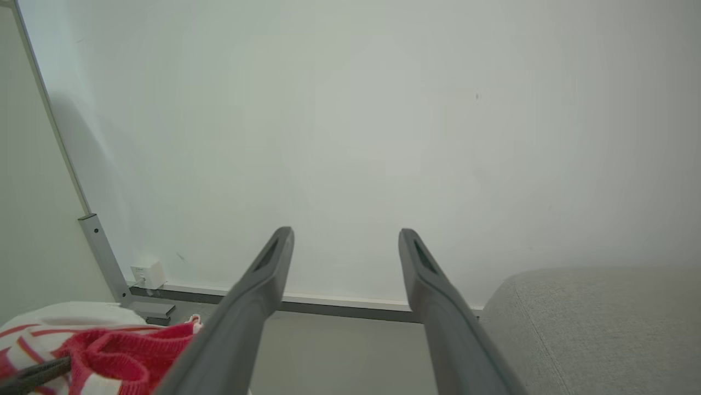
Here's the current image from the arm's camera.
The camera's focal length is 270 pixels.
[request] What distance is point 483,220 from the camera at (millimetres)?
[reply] Roughly 619 millimetres.
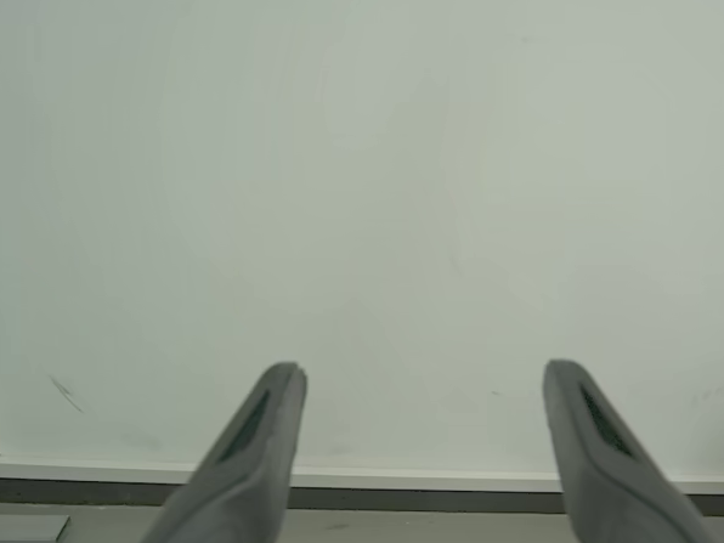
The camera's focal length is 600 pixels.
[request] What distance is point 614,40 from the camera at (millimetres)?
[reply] Roughly 599 millimetres.
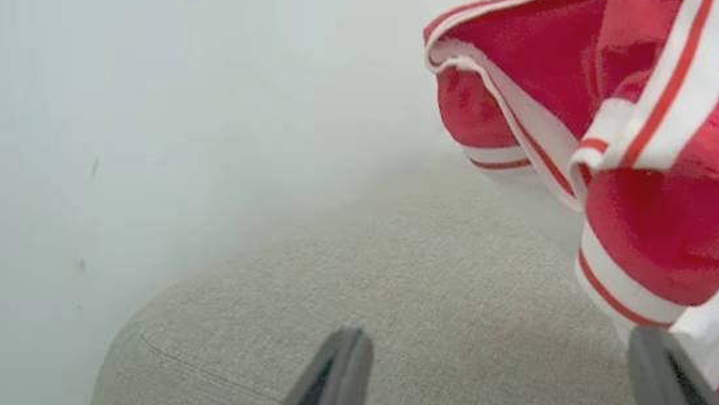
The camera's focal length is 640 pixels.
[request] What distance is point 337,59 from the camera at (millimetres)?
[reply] Roughly 934 millimetres.
